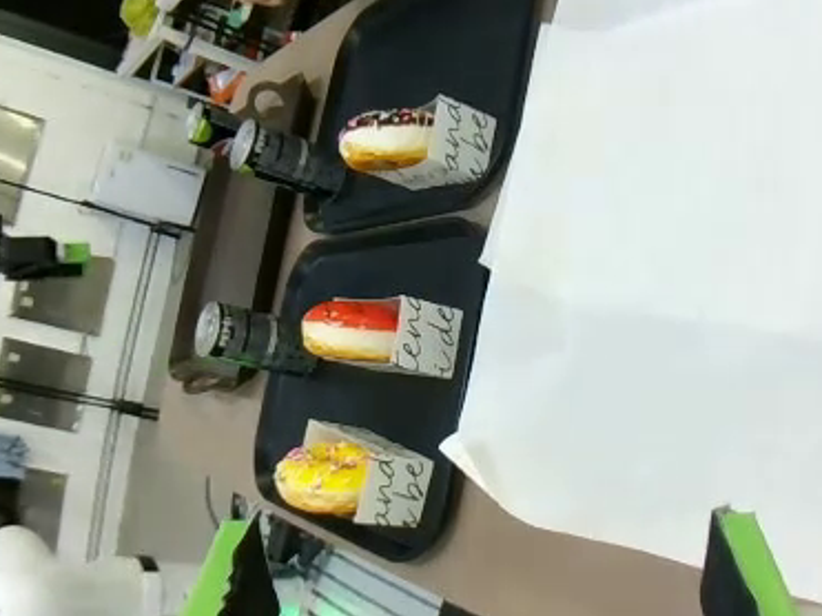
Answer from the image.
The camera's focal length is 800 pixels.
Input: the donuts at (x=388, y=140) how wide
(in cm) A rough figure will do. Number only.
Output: 4
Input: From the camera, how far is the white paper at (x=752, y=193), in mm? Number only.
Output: 391
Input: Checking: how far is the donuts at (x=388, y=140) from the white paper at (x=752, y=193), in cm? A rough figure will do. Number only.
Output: 29
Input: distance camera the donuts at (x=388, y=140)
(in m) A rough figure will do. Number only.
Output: 0.59
